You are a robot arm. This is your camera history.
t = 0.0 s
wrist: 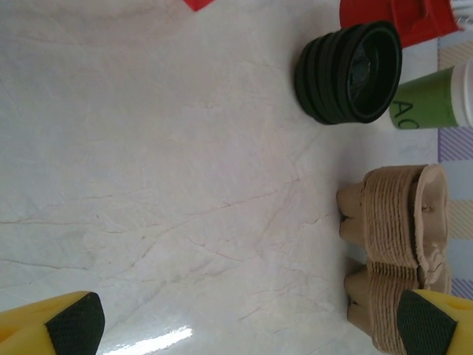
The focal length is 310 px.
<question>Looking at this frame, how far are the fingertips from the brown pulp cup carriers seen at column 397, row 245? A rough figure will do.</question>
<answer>26 cm</answer>
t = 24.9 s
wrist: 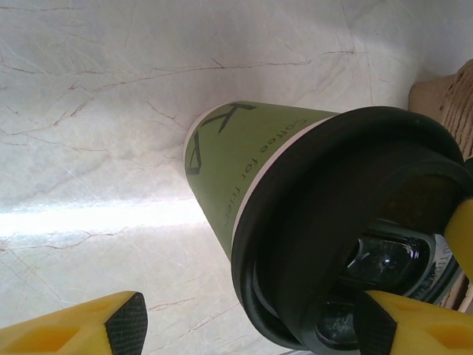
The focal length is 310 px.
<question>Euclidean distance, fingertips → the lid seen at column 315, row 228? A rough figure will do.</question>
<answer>3 cm</answer>
